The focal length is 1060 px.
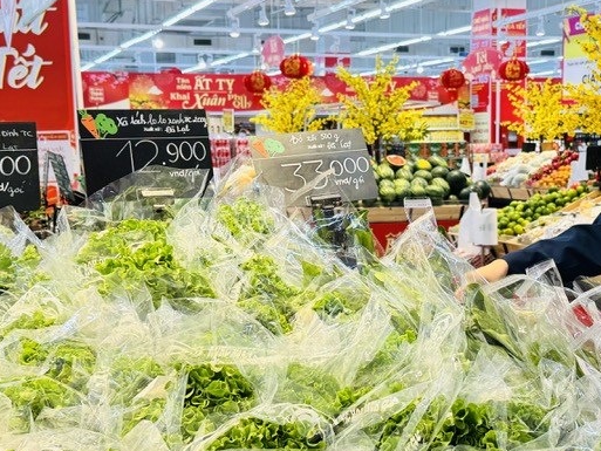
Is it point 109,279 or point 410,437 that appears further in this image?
point 109,279

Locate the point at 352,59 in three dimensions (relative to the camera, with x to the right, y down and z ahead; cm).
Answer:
(150, -474, 3066)

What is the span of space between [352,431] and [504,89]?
20615 mm

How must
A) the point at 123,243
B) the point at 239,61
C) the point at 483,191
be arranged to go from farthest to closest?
the point at 239,61 → the point at 483,191 → the point at 123,243

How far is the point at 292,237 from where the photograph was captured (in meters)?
2.64

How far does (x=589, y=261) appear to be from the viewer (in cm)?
248

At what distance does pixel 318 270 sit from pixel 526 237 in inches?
179

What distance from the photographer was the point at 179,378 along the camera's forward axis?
1560mm

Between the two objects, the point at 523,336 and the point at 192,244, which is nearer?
the point at 523,336

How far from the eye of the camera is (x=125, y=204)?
3322 mm

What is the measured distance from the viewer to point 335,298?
206 cm

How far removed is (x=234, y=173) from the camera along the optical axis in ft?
13.0

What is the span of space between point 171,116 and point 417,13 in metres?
26.0

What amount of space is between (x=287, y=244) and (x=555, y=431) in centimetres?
130

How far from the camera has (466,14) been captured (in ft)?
95.9

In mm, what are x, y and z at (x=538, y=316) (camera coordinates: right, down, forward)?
(392, 151, 1723)

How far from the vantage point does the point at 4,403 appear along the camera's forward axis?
5.09ft

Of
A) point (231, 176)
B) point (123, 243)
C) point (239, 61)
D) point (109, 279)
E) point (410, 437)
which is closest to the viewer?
point (410, 437)

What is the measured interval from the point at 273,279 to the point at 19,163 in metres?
2.35

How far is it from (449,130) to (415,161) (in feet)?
50.8

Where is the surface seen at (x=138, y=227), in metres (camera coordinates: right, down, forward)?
(-0.42, 0.01, 2.84)

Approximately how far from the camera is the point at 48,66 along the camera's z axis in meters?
8.10

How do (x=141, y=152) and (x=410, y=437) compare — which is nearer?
(x=410, y=437)
